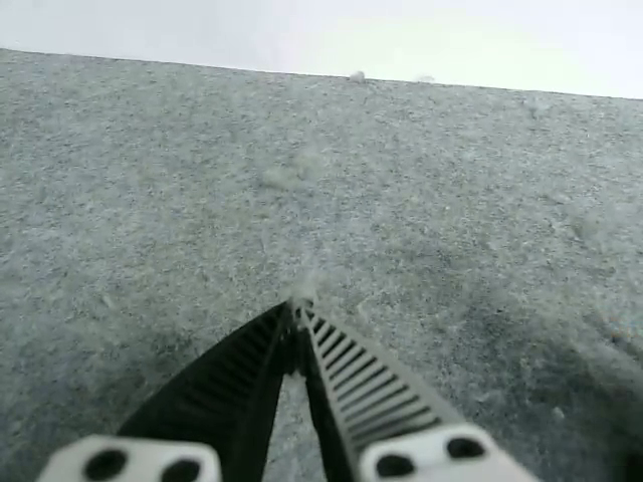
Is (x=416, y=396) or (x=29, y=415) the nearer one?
(x=416, y=396)

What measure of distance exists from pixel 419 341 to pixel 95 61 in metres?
0.42

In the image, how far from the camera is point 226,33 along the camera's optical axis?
1.403 ft

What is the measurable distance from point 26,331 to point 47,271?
0.04 m

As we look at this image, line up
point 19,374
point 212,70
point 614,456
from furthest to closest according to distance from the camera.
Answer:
point 212,70
point 19,374
point 614,456

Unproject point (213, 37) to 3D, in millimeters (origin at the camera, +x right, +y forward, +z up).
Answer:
(-103, 431, 192)

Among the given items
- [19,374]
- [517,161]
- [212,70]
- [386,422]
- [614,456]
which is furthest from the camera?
[212,70]

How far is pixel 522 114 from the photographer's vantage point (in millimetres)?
389

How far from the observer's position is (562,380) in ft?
0.70

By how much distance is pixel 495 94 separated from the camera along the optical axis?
0.41 meters

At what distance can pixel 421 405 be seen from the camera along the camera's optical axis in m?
0.09

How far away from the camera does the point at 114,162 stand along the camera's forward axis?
33.6cm

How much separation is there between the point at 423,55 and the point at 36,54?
1.279 feet

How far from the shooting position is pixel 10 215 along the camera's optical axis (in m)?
0.29

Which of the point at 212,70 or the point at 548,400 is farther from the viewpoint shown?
the point at 212,70

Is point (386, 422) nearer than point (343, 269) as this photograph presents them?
Yes

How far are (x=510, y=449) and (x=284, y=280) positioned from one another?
136 millimetres

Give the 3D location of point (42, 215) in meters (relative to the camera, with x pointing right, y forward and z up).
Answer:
(-0.182, 0.295, 0.016)

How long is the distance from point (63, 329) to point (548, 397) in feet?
0.78

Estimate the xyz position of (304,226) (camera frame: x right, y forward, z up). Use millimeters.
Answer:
(-11, 289, 9)

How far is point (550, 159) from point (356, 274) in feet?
0.63

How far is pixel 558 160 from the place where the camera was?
343 mm

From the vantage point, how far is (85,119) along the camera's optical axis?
0.38 metres
